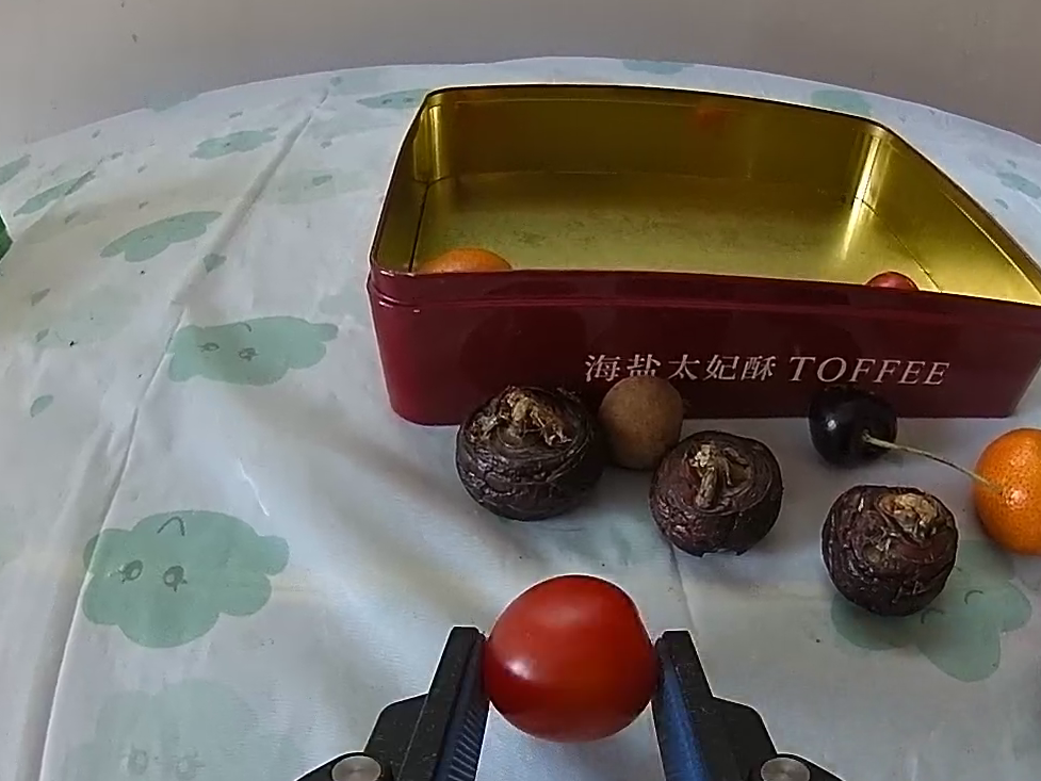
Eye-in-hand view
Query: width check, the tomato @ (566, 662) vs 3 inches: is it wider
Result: No.
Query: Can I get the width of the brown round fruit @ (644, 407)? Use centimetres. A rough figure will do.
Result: Just about 2 centimetres.
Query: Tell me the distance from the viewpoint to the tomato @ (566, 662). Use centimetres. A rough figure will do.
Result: 11 centimetres.
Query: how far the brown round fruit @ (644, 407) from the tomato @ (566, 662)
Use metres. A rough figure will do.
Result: Straight line: 0.09 metres.
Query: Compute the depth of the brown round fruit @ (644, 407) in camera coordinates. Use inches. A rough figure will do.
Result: 7 inches, roughly.
